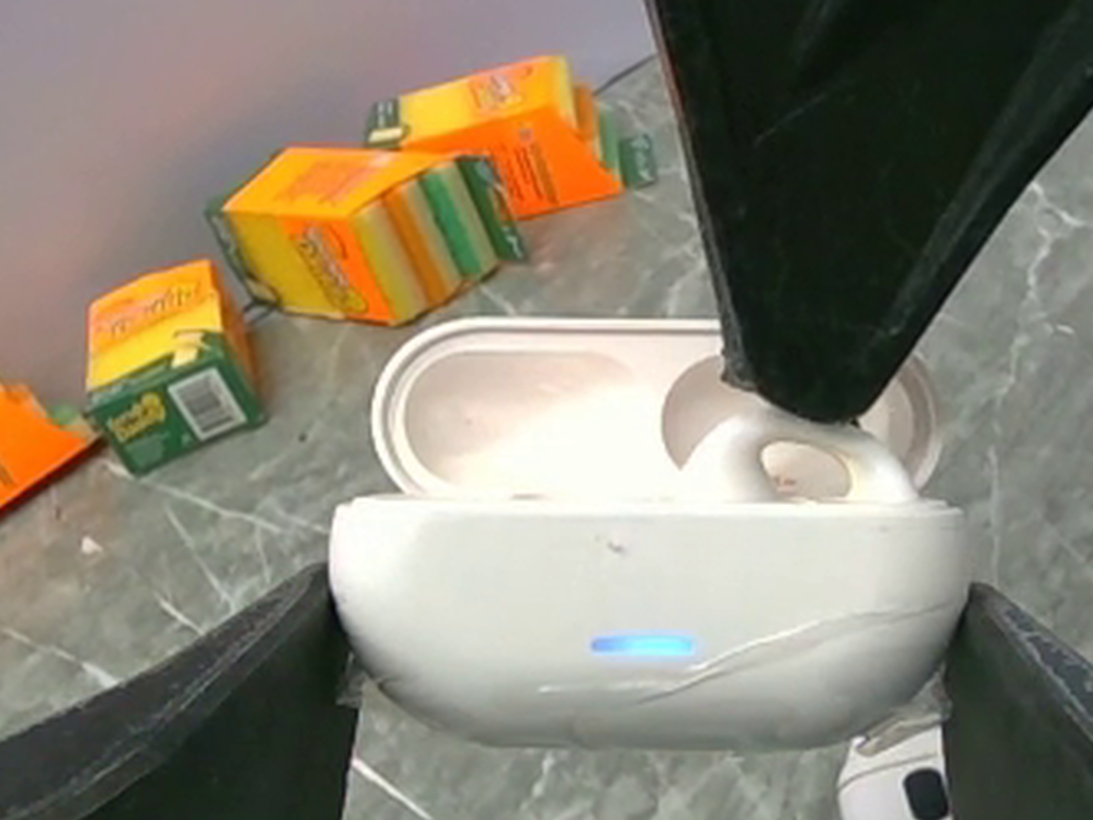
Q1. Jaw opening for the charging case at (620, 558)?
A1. 6.4 cm wide.

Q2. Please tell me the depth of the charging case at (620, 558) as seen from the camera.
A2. About 12.7 cm.

